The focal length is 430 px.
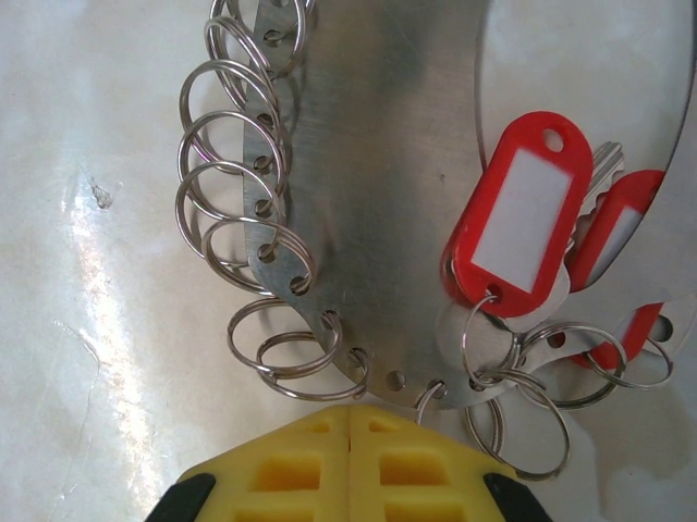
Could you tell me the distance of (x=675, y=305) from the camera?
10.0 centimetres

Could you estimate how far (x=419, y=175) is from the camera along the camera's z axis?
0.307 ft

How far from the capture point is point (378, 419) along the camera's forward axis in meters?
0.082

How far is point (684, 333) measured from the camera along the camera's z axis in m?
0.100

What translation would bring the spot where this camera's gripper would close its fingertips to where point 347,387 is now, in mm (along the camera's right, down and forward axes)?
(-1, -8, 2)

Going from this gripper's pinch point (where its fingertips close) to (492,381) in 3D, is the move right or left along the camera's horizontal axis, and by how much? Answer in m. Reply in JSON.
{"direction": "right", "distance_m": 0.031}

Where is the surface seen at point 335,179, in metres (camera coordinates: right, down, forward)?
(-0.003, -0.019, 0.093)

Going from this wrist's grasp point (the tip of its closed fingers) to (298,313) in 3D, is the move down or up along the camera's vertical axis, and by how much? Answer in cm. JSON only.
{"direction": "up", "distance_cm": 2.5}

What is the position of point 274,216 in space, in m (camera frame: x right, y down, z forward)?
(-0.016, -0.011, 0.093)

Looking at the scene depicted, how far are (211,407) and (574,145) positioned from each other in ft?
0.318

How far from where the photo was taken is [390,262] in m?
0.092

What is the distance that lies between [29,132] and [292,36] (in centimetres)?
6.2

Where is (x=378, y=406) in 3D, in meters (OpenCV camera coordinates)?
(0.007, 0.031, 0.095)

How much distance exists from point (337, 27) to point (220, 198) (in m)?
0.046

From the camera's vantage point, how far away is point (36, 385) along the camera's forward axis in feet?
0.301

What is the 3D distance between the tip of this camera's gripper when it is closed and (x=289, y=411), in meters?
0.014

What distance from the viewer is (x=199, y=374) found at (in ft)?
0.308

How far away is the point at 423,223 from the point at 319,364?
0.037m

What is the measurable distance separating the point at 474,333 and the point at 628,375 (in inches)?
1.60

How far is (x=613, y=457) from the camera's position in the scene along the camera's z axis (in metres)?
0.098

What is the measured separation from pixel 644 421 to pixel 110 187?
0.437ft

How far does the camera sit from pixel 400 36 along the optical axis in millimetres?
96
